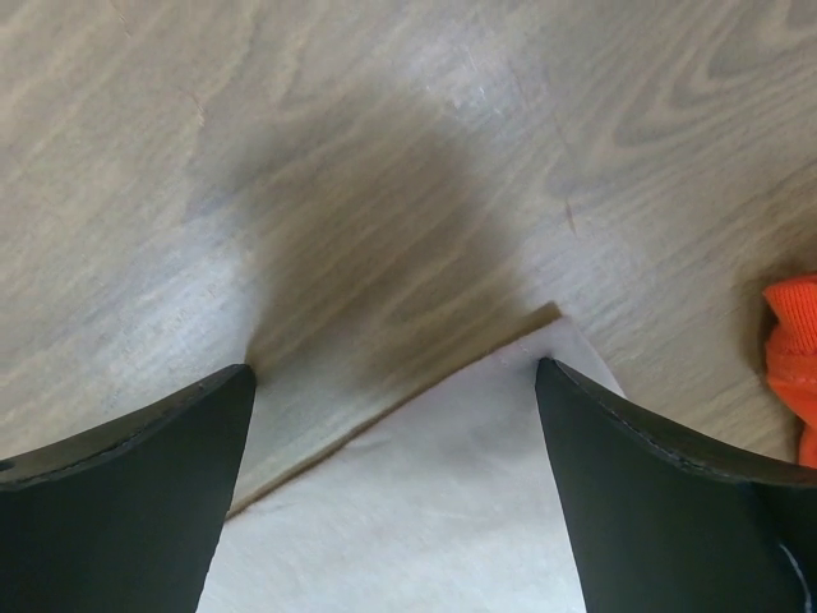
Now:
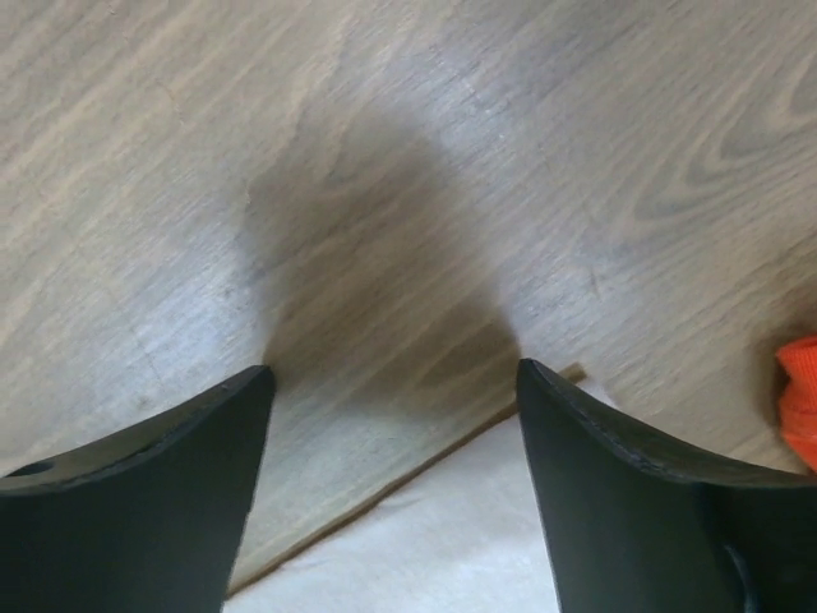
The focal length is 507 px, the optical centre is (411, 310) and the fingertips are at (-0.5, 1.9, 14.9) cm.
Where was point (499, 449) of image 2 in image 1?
[471, 393]
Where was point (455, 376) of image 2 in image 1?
[422, 313]
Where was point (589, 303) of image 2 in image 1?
[563, 236]
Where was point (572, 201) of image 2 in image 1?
[546, 124]
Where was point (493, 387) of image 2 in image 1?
[463, 326]
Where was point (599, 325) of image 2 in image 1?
[575, 260]
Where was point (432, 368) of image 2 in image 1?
[398, 305]
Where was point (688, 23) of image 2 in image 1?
out of view
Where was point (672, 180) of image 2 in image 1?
[654, 102]
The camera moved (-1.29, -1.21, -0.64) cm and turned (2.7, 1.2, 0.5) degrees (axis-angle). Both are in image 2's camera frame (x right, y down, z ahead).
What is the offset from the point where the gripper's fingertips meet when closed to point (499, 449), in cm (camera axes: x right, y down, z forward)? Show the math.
Same point in image 1: (471, 393)
Lens distortion: small
Without the rotation = (471, 393) rotated by (-2.7, -1.2, -0.5) degrees = (462, 417)
Shift in x = 462 - 499 = -37 px
Pixels from centre = 462 - 411 = 51 px
Depth = (focal length × move right - pixels from centre × move ahead) / shift = (507 × (-1.29) - 51 × (-0.64)) / (-37) = (-654.03 - (-32.64)) / (-37) = -621.39 / (-37) = 16.8 cm
Right of the camera = (x - centre x) × depth / focal length = (499 - 411) × 16.8 / 507 = 2.9 cm
Down from the camera = (y - centre y) × depth / focal length = (449 - 310) × 16.8 / 507 = 4.6 cm
Offset = (right, down, depth) - fingertips = (2.9, 4.6, 16.8) - (-0.5, 1.9, 14.9) = (3.4, 2.7, 1.9) cm
Between the fingers? no
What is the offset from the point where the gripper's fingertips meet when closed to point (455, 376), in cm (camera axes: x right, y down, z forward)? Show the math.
Same point in image 1: (422, 313)
Lens distortion: small
Without the rotation = (422, 313) rotated by (-2.7, -1.2, -0.5) degrees = (412, 337)
Shift in x = 412 - 455 = -43 px
Pixels from centre = 412 - 411 = 1 px
Depth = (focal length × move right - pixels from centre × move ahead) / shift = (507 × (-1.29) - 1 × (-0.64)) / (-43) = (-654.03 - (-0.64)) / (-43) = -653.39 / (-43) = 15.2 cm
Right of the camera = (x - centre x) × depth / focal length = (455 - 411) × 15.2 / 507 = 1.3 cm
Down from the camera = (y - centre y) × depth / focal length = (376 - 310) × 15.2 / 507 = 2.0 cm
Offset = (right, down, depth) - fingertips = (1.3, 2.0, 15.2) - (-0.5, 1.9, 14.9) = (1.8, 0.1, 0.3) cm
Between the fingers? yes
